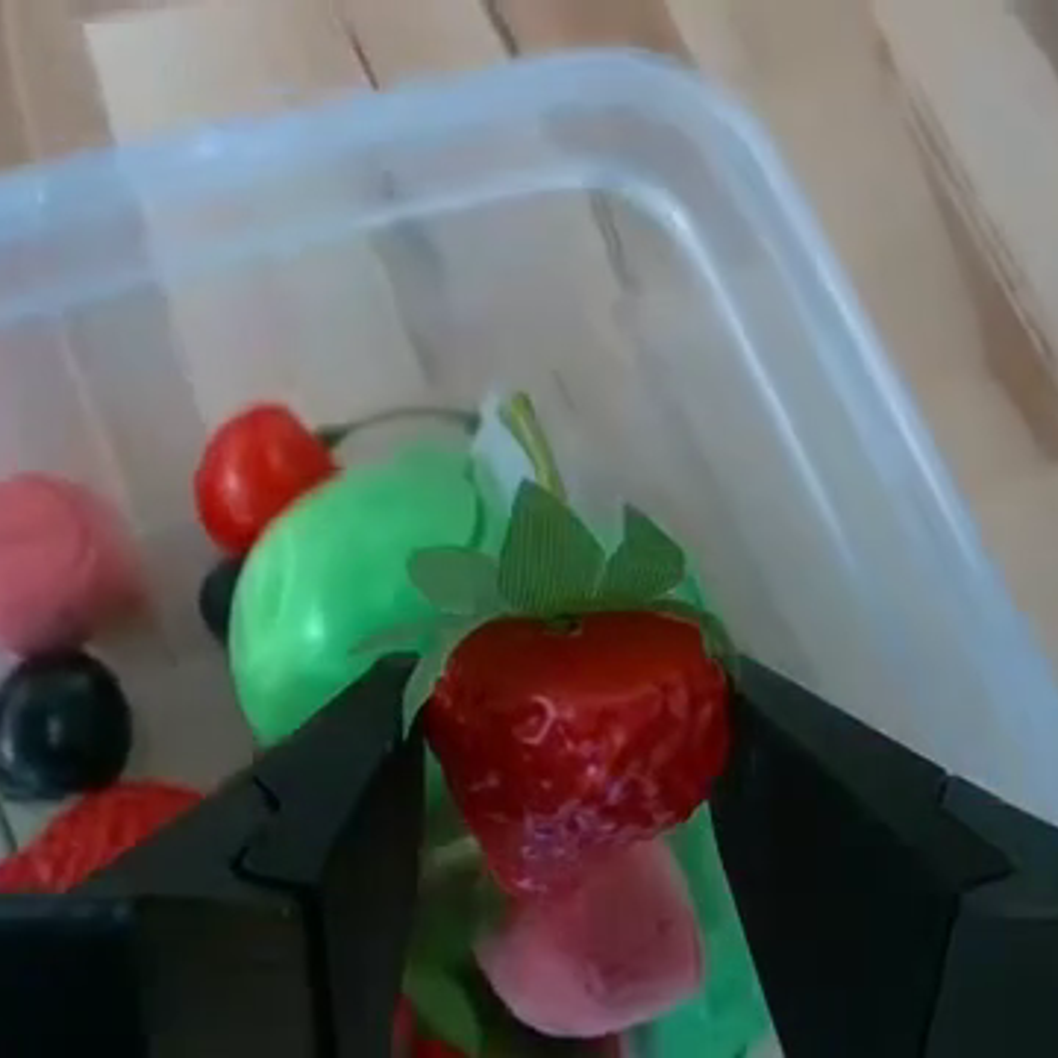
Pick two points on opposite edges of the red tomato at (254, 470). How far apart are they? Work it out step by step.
True size: about 2.3 cm
Endpoints: (201, 517), (305, 426)
Apparent size = sqrt((305 - 201)^2 + (517 - 426)^2) = 138 px
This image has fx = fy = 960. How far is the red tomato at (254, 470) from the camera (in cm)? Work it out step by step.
Depth = focal length * true size / apparent size = 960 * 2.3 / 138 = 16.0 cm
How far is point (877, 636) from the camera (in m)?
0.182
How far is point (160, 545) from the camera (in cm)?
17.2
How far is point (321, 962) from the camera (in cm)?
6.0
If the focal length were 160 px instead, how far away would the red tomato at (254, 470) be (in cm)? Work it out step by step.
Depth = focal length * true size / apparent size = 160 * 2.3 / 138 = 2.7 cm
